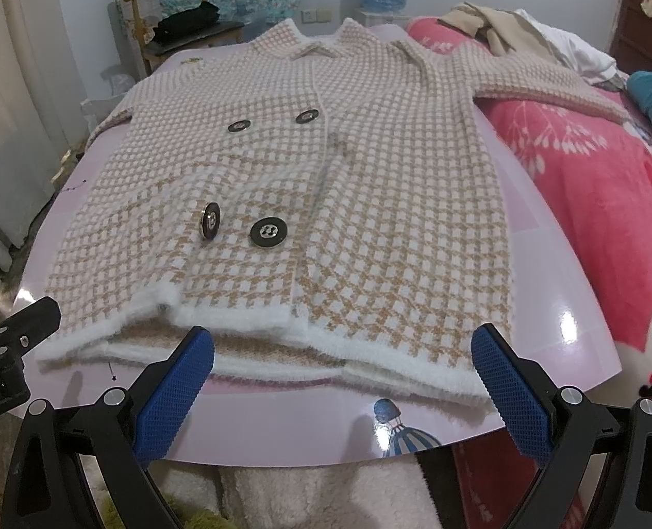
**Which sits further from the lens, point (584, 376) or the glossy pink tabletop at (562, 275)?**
the glossy pink tabletop at (562, 275)

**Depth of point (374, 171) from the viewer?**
about 28.1 cm

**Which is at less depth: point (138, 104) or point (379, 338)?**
point (379, 338)

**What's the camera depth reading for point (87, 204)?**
about 27.9 cm

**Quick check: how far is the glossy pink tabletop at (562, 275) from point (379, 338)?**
about 17.0 cm

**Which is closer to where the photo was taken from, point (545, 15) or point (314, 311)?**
point (314, 311)

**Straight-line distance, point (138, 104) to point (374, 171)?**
about 39.6 cm

